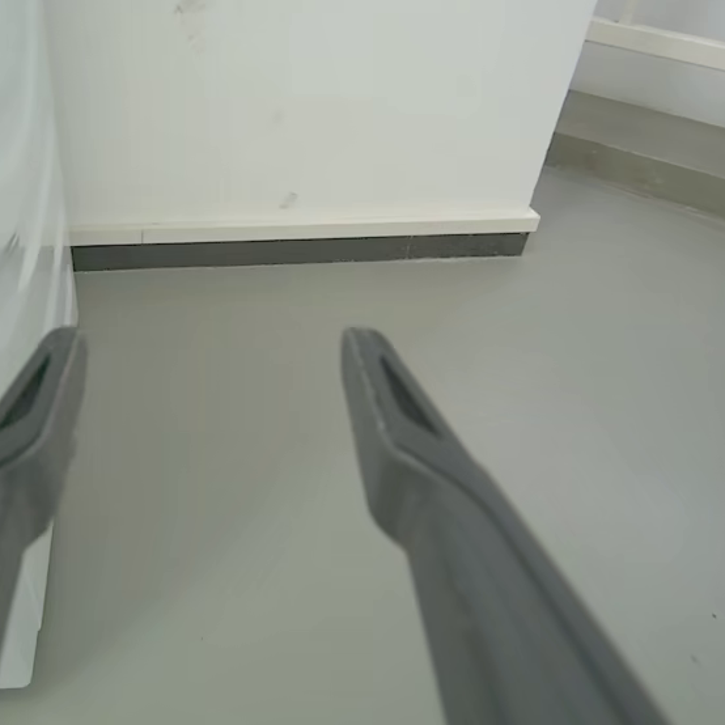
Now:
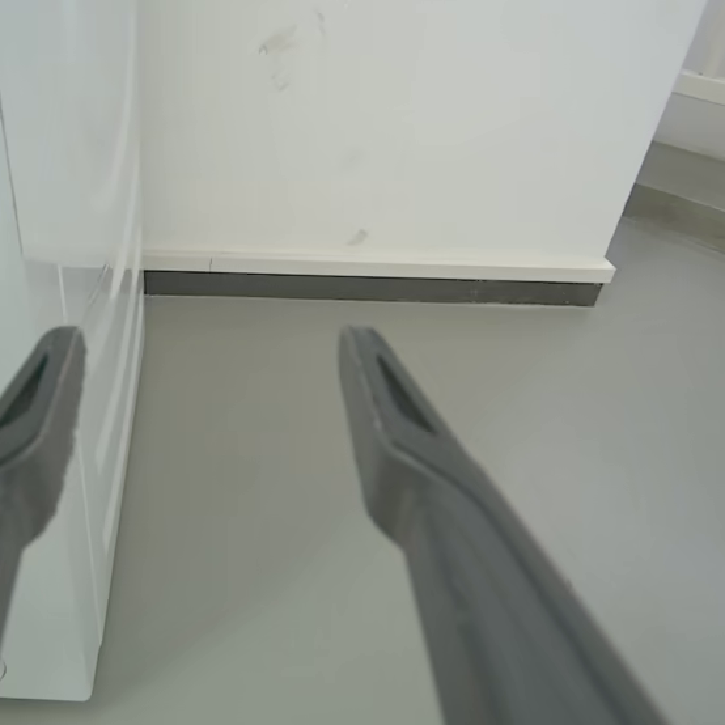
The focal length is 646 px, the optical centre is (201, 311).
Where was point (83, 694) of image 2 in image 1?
[23, 680]
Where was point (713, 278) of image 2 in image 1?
[635, 221]
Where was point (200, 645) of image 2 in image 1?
[144, 621]
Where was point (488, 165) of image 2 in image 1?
[411, 120]
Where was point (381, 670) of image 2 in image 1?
[325, 629]
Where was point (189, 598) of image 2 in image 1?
[131, 575]
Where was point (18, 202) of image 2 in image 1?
out of view
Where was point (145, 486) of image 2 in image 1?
[83, 466]
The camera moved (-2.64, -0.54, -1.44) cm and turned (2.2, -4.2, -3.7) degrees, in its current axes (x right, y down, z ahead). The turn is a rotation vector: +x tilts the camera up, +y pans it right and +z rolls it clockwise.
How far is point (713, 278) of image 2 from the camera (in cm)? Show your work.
Match in image 1: (635, 221)
Lens distortion: too large to triangulate
Estimated depth ≈ 103.9 cm
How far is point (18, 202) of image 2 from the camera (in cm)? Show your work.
Match in image 1: out of view, so can't triangulate
Estimated depth ≈ 24.7 cm
